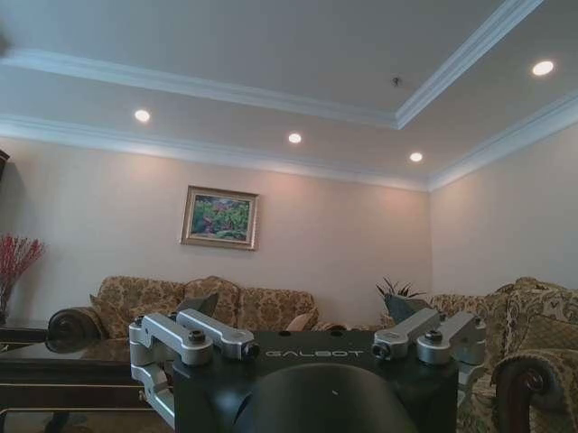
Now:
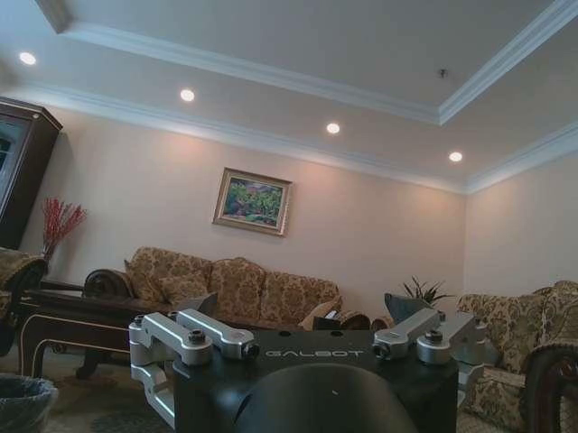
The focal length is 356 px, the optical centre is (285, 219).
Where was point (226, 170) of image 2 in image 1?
[190, 187]
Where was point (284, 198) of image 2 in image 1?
[251, 212]
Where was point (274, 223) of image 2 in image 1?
[243, 237]
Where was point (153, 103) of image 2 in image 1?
[107, 125]
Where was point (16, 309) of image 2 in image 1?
out of view
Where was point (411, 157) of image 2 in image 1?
[373, 160]
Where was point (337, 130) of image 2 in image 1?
[299, 140]
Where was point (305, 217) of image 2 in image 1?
[275, 229]
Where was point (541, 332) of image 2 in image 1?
[507, 330]
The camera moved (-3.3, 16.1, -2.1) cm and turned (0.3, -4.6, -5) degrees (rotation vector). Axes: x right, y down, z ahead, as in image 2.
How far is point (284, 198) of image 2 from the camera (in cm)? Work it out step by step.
Match in image 1: (251, 212)
Lens distortion: small
Without the rotation = (251, 212) rotated by (-0.3, 4.6, 5) degrees = (280, 212)
Shift in y = 212 - 198 = 14 px
Pixels from centre = 212 - 219 = -7 px
Depth = (focal length * move down - pixels from centre * move ahead) / shift = (356 * 16.1 - (-7) * (-2.1)) / 14 = (5731.6 - 14.7) / 14 = 5716.9 / 14 = 408.3 cm
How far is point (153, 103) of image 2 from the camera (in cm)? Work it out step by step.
Match in image 1: (107, 125)
Lens distortion: small
Without the rotation = (107, 125) rotated by (-0.3, 4.6, 5) degrees = (150, 117)
Shift in y = 117 - 103 = 14 px
Pixels from centre = 117 - 219 = -102 px
Depth = (focal length * move down - pixels from centre * move ahead) / shift = (356 * 16.1 - (-102) * (-2.1)) / 14 = (5731.6 - 214.2) / 14 = 5517.4 / 14 = 394.1 cm
